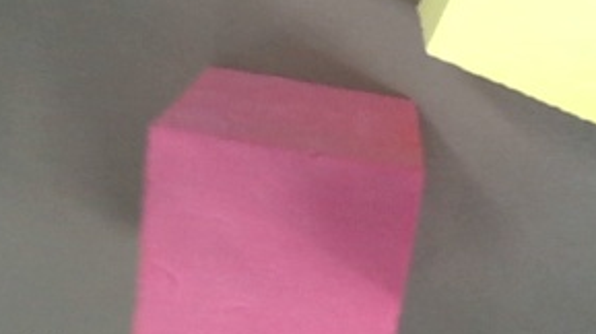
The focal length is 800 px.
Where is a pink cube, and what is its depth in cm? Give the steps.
Position in the image: (281, 201)
Endpoints: (142, 212), (409, 256)
Apparent size = √((409 - 142)² + (256 - 212)²) = 271 px
Physical size ≈ 5.9 cm
Distance from the camera = focal length · physical size / apparent size = 800 · 5.9 / 271 = 17.4 cm
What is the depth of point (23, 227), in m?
0.241
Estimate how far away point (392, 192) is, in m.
0.170
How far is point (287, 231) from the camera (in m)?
0.173
